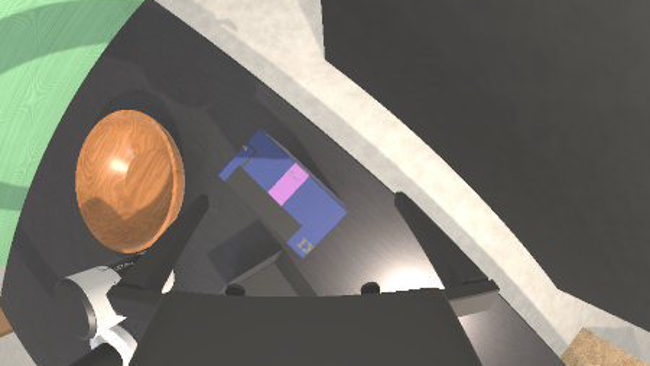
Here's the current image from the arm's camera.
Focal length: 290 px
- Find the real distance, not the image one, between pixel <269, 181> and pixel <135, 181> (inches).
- 7.9 inches
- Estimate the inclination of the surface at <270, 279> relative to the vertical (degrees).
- 90°
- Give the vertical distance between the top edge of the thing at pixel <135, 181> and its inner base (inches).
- 2.0 inches
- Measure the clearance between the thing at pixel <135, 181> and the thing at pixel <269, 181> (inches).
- 2.2 inches
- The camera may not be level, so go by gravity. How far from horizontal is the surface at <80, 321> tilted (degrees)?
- 0°
